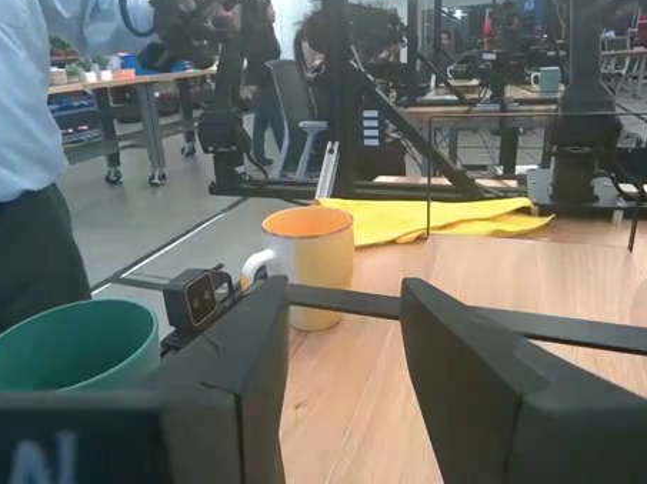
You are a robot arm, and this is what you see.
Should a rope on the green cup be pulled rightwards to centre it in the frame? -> Yes.
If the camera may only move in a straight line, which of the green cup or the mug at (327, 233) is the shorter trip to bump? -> The green cup.
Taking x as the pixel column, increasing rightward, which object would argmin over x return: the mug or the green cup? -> The green cup.
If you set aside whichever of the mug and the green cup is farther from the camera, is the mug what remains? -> No.
